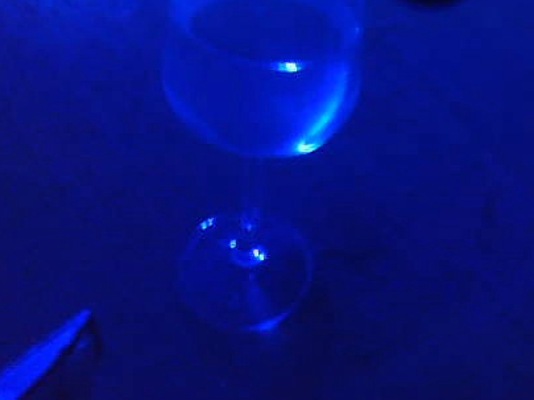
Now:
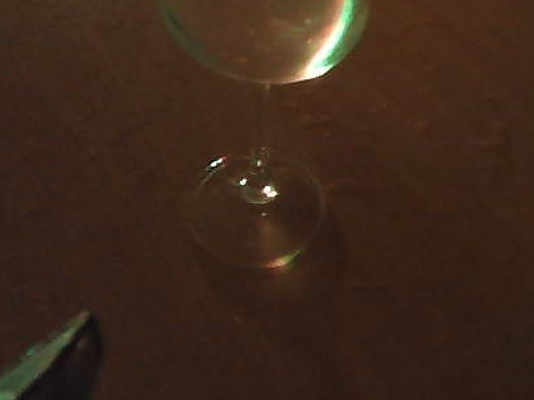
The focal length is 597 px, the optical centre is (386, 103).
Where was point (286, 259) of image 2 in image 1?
[273, 322]
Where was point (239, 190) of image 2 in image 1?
[228, 252]
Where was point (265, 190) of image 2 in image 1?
[254, 254]
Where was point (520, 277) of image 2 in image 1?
[503, 344]
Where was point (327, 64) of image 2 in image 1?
[319, 140]
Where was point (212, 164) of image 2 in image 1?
[202, 225]
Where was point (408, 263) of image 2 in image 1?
[393, 328]
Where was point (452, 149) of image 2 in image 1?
[438, 213]
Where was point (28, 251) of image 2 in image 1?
[18, 313]
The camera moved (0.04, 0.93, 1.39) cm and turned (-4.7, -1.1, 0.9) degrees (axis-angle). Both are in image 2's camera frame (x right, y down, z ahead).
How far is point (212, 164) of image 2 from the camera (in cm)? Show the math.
Match in image 1: (202, 225)
Lens distortion: small
Corrected for the turn = (202, 225) rotated by (4.7, 1.1, -0.9) degrees = (218, 177)
Disparity in y = 177 − 164 = 13 px
Pixels from centre = 177 − 103 = 74 px
Depth = (focal length × move down − pixels from centre × move ahead) / disparity = (597 × 0.93 − 74 × 1.39) / 13 = (555.21 − 102.86) / 13 = 452.35 / 13 = 34.8 cm
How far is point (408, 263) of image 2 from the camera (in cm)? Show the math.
Match in image 1: (393, 328)
Lens distortion: small
Corrected for the turn = (393, 328) rotated by (4.7, 1.1, -0.9) degrees = (407, 273)
Disparity in y = 273 − 263 = 10 px
Pixels from centre = 273 − 103 = 170 px
Depth = (focal length × move down − pixels from centre × move ahead) / disparity = (597 × 0.93 − 170 × 1.39) / 10 = (555.21 − 236.3) / 10 = 318.91 / 10 = 31.9 cm
